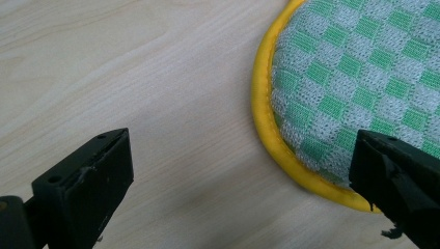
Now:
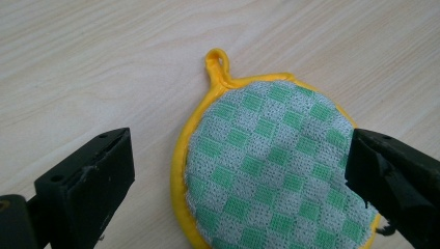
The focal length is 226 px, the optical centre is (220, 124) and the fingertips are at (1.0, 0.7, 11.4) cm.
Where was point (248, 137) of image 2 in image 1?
[347, 35]
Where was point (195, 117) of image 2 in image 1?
[282, 19]
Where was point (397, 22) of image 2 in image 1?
out of view
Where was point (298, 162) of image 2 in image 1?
[404, 67]
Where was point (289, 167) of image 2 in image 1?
[392, 72]
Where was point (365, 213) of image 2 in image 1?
out of view
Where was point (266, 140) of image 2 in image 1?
[367, 40]
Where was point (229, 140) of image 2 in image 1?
[325, 37]
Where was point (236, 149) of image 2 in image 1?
[333, 47]
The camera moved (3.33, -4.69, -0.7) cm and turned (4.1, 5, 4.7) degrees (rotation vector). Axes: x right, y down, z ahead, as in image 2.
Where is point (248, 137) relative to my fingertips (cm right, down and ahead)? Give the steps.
Same point in image 1: (347, 35)
Lens distortion: small
Corrected for the turn = (347, 35) rotated by (-4.1, -5, -4.7) degrees = (313, 48)
Disparity in y = 48 − 137 = -89 px
Pixels from centre = 48 − 124 = -76 px
Depth = (focal length × move down − pixels from centre × move ahead) / disparity = (226 × (-4.69) − (-76) × (-0.7)) / (-89) = (-1059.94 − 53.2) / (-89) = -1113.14 / (-89) = 12.5 cm
Right of the camera = (x − centre x) × depth / focal length = (248 − 220) × 12.5 / 226 = 1.5 cm
Down from the camera = (y − centre y) × depth / focal length = (137 − 124) × 12.5 / 226 = 0.7 cm
From the fingertips = (right, down, depth) − fingertips = (1.5, 0.7, 12.5) − (1.0, 0.7, 11.4) = (0.5, 0.0, 1.1) cm
Between the fingers? maybe
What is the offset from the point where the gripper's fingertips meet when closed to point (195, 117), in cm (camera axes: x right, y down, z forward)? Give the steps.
Same point in image 1: (282, 19)
Lens distortion: small
Corrected for the turn = (282, 19) rotated by (-4.1, -5, -4.7) degrees = (252, 36)
Disparity in y = 36 − 117 = -81 px
Pixels from centre = 36 − 124 = -88 px
Depth = (focal length × move down − pixels from centre × move ahead) / disparity = (226 × (-4.69) − (-88) × (-0.7)) / (-81) = (-1059.94 − 61.6) / (-81) = -1121.54 / (-81) = 13.8 cm
Right of the camera = (x − centre x) × depth / focal length = (195 − 220) × 13.8 / 226 = -1.5 cm
Down from the camera = (y − centre y) × depth / focal length = (117 − 124) × 13.8 / 226 = -0.4 cm
From the fingertips = (right, down, depth) − fingertips = (-1.5, -0.4, 13.8) − (1.0, 0.7, 11.4) = (-2.5, -1.1, 2.4) cm
Between the fingers? no
